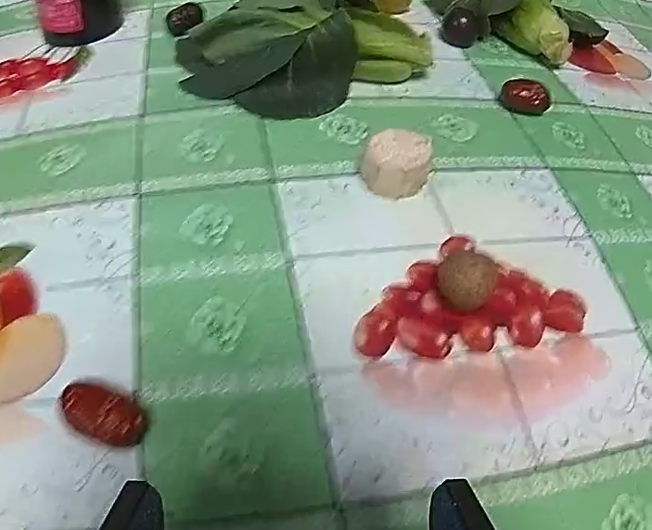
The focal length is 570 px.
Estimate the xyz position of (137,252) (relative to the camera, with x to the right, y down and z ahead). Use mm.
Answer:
(-73, -6, 215)

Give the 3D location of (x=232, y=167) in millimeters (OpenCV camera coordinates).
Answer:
(-41, -44, 249)

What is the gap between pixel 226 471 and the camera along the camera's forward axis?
0.533 ft

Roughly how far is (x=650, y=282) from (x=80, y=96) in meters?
0.301

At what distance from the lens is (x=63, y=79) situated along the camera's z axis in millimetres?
299

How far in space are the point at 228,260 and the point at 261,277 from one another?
1.5 cm

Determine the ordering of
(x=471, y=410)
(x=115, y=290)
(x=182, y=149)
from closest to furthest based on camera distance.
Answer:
1. (x=471, y=410)
2. (x=115, y=290)
3. (x=182, y=149)

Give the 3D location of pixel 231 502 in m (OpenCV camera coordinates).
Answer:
(-0.028, 0.069, 0.156)

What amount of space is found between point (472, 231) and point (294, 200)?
0.247 feet

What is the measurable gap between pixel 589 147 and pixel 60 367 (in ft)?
0.913

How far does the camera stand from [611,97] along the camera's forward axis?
33.0 centimetres

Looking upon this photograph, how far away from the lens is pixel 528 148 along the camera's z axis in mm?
278

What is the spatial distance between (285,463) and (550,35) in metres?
0.304

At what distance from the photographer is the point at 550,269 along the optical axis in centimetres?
22.5

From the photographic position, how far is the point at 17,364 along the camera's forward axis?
0.588ft

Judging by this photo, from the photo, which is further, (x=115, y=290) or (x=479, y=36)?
(x=479, y=36)

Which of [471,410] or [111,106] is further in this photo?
[111,106]

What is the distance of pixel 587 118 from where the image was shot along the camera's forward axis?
0.307 m

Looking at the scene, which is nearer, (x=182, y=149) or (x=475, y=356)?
(x=475, y=356)

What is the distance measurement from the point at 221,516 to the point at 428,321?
0.099m

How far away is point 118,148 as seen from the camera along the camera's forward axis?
25.6 centimetres

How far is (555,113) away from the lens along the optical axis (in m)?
0.305

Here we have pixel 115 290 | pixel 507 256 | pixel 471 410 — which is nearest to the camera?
pixel 471 410
